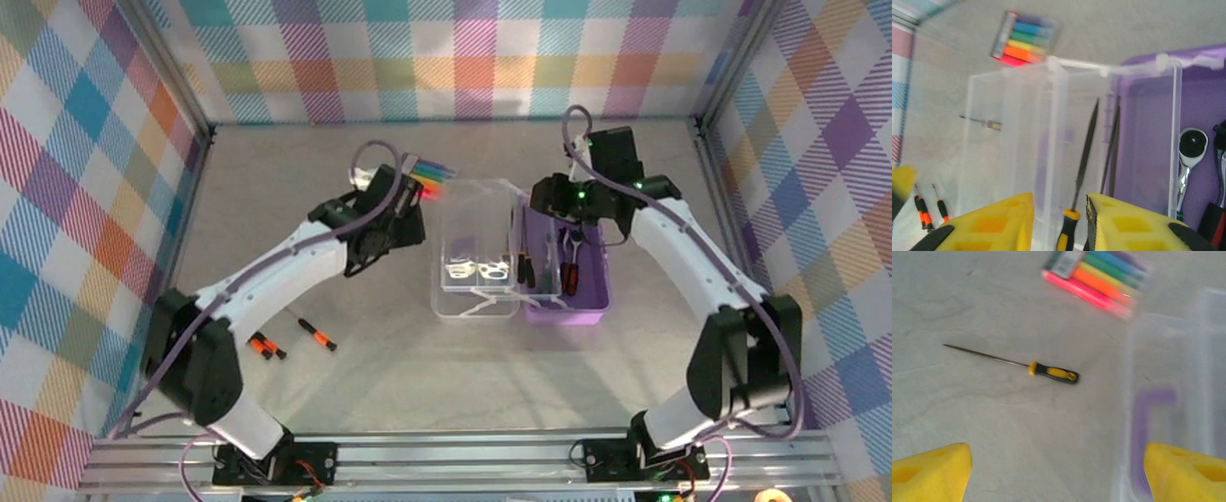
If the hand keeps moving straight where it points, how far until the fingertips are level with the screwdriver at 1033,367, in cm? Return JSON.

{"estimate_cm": 15.7}

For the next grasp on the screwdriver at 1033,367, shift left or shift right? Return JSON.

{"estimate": "left"}

